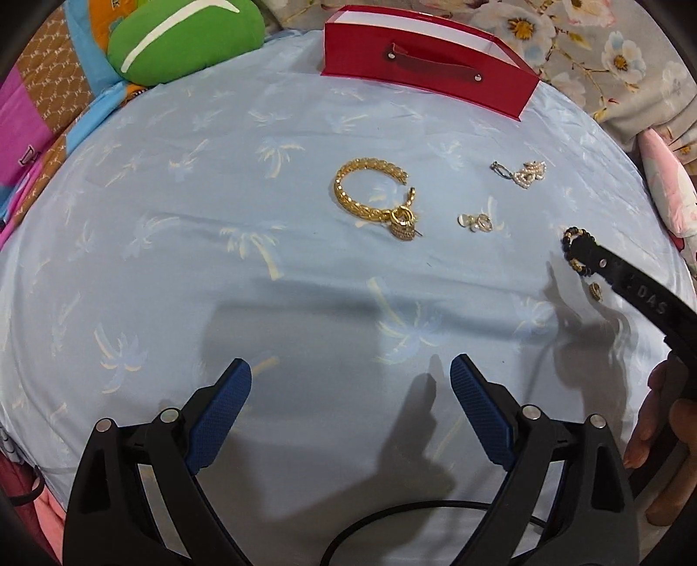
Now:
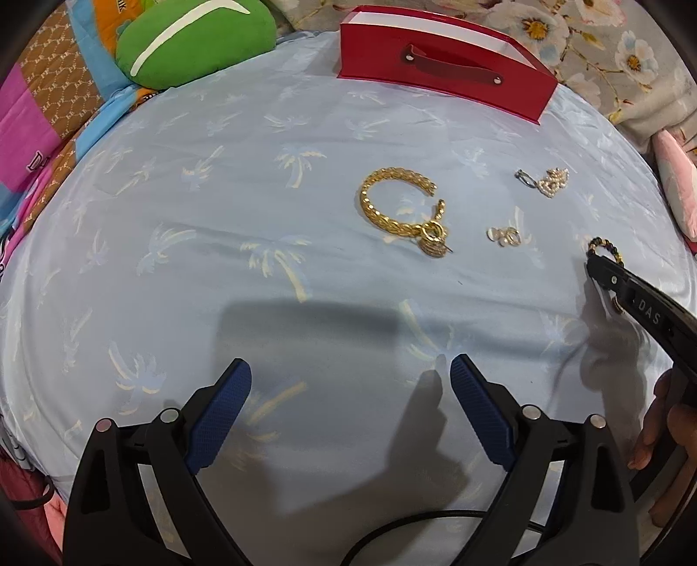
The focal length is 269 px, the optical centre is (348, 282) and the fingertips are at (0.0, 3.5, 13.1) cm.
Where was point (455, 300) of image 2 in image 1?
[423, 279]
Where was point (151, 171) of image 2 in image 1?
[139, 164]
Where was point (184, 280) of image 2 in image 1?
[167, 264]
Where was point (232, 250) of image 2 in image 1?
[213, 235]
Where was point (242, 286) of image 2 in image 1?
[222, 267]
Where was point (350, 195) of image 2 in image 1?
[324, 184]
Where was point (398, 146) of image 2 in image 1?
[374, 138]
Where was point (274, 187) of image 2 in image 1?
[254, 178]
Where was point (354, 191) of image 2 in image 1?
[329, 180]
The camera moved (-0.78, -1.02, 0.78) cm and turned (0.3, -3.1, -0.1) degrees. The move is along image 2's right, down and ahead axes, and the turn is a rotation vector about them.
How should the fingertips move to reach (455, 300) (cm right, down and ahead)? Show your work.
Same point in image 1: (423, 279)
Lens distortion: too large to triangulate
Estimated depth ≈ 14.0 cm
Right of the camera ≈ 5.9 cm
Down from the camera ≈ 1.0 cm
From the fingertips = (right, down, depth) - fingertips = (5.9, 1.0, 14.0) - (0.0, 3.5, 13.1) = (5.9, -2.5, 0.9) cm
Between the fingers? no
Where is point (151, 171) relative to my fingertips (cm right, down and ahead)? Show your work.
Same point in image 1: (139, 164)
Lens distortion: too large to triangulate
Estimated depth ≈ 19.6 cm
Right of the camera ≈ -19.5 cm
Down from the camera ≈ -11.0 cm
From the fingertips = (right, down, depth) - fingertips = (-19.5, -11.0, 19.6) - (0.0, 3.5, 13.1) = (-19.5, -14.5, 6.5) cm
Between the fingers? no
